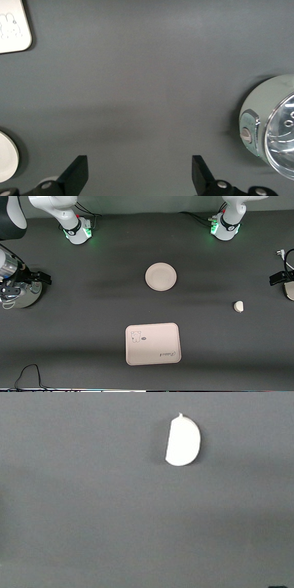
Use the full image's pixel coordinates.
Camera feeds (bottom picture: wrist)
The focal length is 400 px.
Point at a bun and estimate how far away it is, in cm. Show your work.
Location: (182, 439)
Edges: (181, 466), (188, 417)
Span in pixels = sqrt((188 - 181)^2 + (466 - 417)^2) = 49 px
Physical span: about 6.6 cm
Depth = focal length * physical span / span in pixels = 400 * 6.6 / 49 = 53.9 cm
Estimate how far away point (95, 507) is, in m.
0.58
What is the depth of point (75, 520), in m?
0.59
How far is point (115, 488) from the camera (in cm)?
57.4
